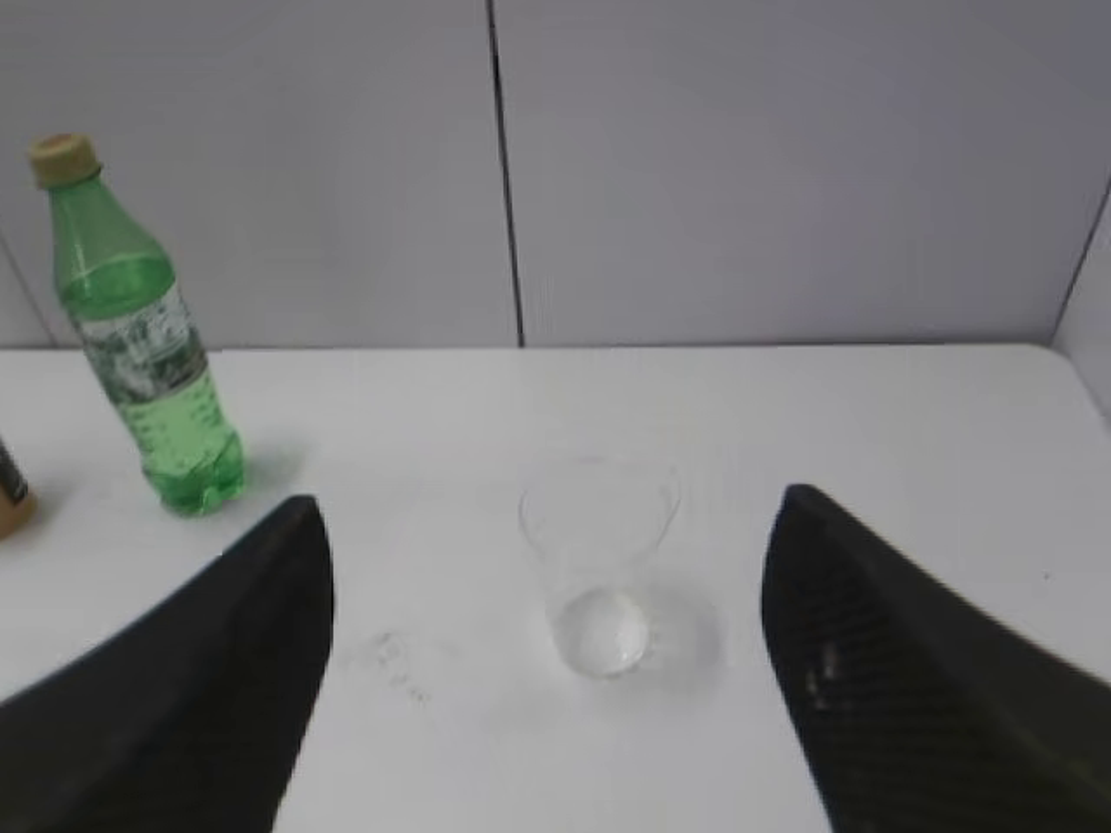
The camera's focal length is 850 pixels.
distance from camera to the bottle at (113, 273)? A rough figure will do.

roughly 454 mm

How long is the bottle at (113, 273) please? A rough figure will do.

roughly 235 mm

